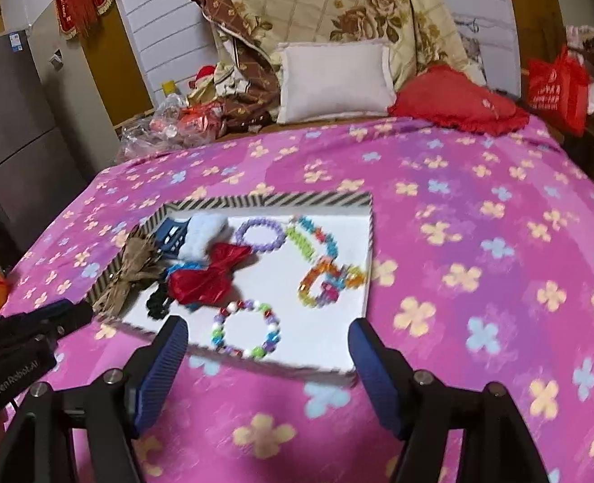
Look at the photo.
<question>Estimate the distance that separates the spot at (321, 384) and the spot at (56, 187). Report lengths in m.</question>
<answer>1.576m</answer>
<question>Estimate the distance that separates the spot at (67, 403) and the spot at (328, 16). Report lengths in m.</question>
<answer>1.152m</answer>
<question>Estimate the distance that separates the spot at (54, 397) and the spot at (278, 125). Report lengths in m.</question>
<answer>0.964m</answer>
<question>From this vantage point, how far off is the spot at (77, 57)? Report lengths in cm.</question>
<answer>96.1cm</answer>
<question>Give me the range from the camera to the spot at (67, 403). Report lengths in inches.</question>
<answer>2.1in</answer>
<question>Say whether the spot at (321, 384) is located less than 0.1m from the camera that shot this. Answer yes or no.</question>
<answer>No</answer>
